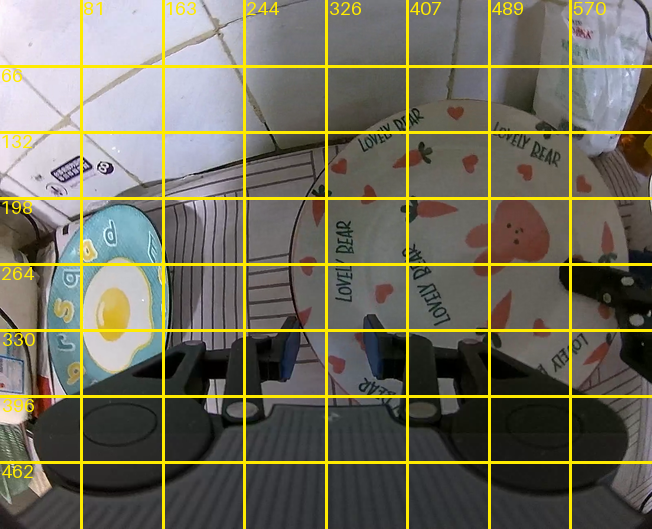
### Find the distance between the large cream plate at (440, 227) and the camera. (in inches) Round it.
7 inches

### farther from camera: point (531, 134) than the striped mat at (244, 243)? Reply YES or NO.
NO

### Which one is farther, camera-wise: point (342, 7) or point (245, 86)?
point (245, 86)

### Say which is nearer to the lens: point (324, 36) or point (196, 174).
point (324, 36)

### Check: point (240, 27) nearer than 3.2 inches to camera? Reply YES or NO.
NO

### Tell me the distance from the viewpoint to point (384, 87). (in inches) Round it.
8 inches

